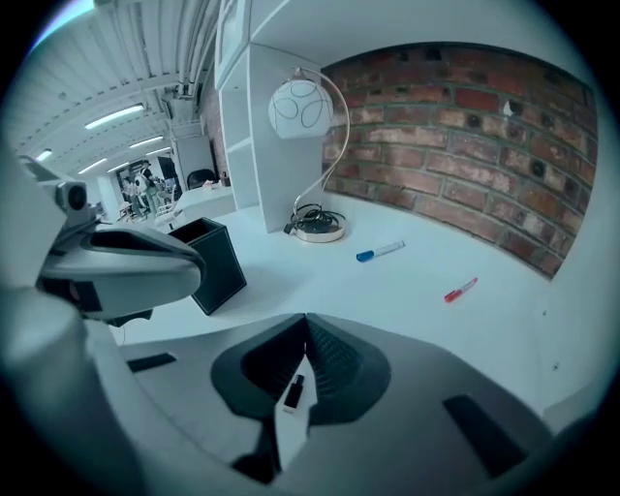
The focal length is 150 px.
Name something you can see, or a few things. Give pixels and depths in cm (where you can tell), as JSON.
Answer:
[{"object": "brick wall", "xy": [465, 127]}, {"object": "black open-topped box", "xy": [208, 261], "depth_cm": 17.4}, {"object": "red marker", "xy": [460, 290]}, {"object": "blue marker", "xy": [380, 253], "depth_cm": 30.6}, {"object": "white globe", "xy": [301, 108], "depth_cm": 19.8}]

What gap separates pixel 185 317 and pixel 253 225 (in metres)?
0.33

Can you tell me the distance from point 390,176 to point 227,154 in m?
0.56

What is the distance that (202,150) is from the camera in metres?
1.73

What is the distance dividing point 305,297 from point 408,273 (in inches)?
8.17

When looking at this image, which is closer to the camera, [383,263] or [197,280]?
[197,280]

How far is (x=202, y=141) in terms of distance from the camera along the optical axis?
168.0cm

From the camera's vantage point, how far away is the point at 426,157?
0.28 m

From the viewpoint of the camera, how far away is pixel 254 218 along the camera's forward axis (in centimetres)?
50.5

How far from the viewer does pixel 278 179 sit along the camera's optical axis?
0.36 meters

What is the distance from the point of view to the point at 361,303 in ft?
0.69

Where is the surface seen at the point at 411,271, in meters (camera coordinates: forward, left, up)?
(0.260, -0.208, -0.059)

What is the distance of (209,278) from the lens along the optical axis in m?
0.18

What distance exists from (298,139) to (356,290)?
1.290 feet

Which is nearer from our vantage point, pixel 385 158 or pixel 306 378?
pixel 306 378

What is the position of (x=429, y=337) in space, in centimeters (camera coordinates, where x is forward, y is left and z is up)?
(14.7, -16.7, -13.1)

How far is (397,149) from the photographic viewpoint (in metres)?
0.32

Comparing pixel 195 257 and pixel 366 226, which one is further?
pixel 366 226
